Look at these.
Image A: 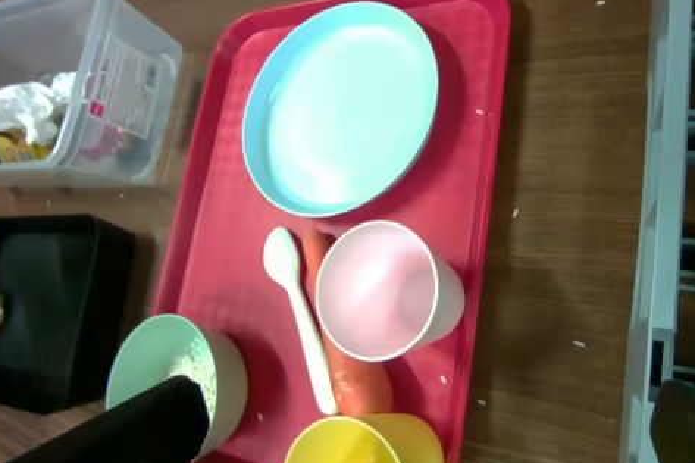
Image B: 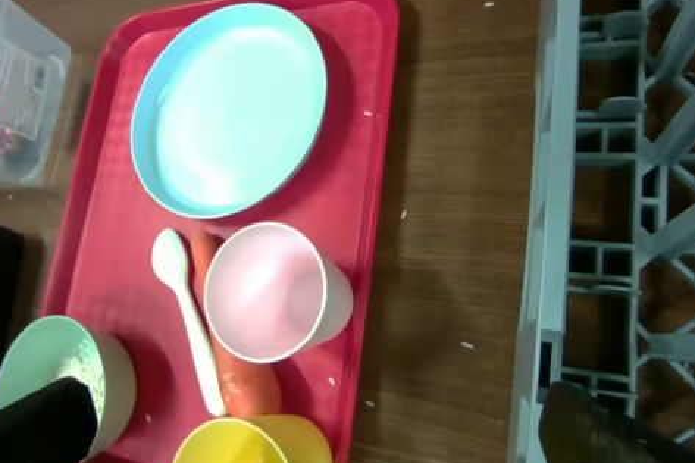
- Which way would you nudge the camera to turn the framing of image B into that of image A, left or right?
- Left.
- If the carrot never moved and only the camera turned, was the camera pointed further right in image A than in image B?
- No.
